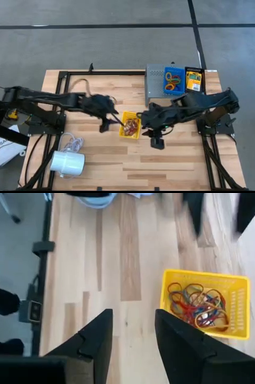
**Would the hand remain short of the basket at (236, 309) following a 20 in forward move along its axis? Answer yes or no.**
No

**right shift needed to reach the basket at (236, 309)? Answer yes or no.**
Yes

